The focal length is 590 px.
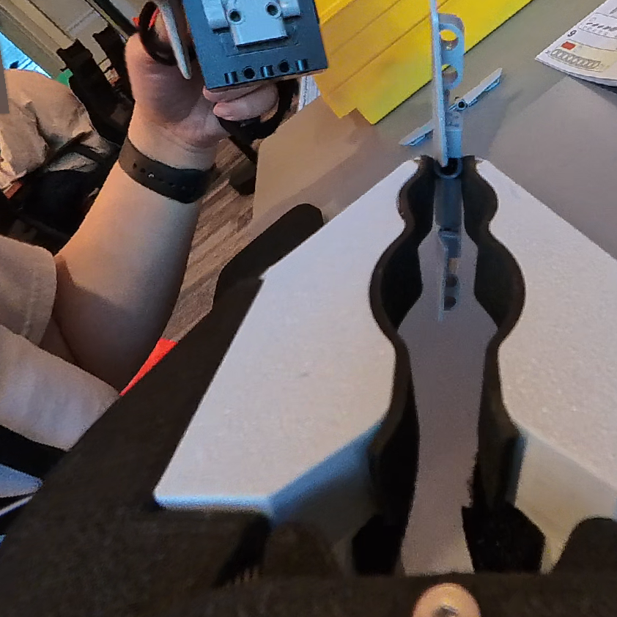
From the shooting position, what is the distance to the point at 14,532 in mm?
75

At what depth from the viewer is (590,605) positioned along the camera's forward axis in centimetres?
5.2

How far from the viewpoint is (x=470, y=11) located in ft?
1.559

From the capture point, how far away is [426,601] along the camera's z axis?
0.184ft

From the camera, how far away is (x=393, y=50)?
49.2 cm

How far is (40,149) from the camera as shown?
3310mm

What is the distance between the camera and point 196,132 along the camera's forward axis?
428 millimetres

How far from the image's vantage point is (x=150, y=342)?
1.687 feet

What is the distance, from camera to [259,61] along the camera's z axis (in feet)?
0.893
